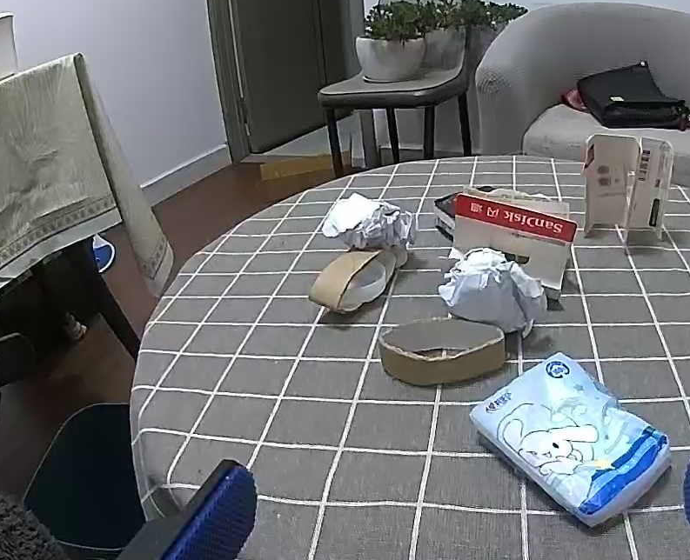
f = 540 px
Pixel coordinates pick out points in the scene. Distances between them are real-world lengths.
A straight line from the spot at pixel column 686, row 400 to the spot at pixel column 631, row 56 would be 5 feet long.
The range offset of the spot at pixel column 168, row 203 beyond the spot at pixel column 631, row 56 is 3 feet.
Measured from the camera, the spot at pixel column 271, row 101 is 9 feet away.
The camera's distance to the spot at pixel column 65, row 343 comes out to 5 feet.
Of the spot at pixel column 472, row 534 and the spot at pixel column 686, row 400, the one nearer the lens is the spot at pixel column 472, row 534.
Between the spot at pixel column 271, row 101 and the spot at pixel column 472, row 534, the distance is 9 feet.
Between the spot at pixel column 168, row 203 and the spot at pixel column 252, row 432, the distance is 7 feet.
